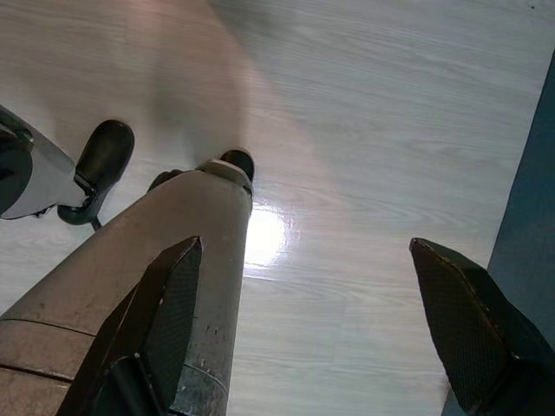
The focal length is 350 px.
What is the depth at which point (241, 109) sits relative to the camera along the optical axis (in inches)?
22.66

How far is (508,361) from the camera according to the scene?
67 millimetres

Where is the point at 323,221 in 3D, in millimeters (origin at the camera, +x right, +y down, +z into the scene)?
(79, 34, 617)

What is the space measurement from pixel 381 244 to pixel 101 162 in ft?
1.596

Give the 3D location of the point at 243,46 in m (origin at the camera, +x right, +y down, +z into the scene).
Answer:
(-0.058, -0.249, 0.562)

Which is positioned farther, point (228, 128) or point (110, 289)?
point (228, 128)

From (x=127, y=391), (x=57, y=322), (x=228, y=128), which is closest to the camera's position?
(x=127, y=391)

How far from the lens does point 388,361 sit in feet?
2.212

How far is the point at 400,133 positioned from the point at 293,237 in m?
0.257

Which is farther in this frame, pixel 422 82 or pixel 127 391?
pixel 422 82

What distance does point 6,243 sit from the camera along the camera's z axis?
58.1 centimetres

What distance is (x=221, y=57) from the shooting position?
1.844 feet

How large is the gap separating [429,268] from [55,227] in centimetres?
63.7

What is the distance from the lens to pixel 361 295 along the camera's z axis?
646 millimetres

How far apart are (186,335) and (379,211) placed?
56.7 centimetres

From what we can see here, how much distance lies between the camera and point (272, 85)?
1.883 ft

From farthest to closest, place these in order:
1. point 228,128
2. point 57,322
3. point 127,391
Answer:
point 228,128 → point 57,322 → point 127,391

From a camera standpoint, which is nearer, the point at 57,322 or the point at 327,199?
the point at 57,322

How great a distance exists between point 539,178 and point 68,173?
747mm

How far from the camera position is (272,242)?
2.024 ft

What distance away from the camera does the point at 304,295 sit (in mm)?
638

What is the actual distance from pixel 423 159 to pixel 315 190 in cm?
20.0

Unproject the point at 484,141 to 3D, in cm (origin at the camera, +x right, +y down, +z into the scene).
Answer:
(36.6, -10.7, 62.4)
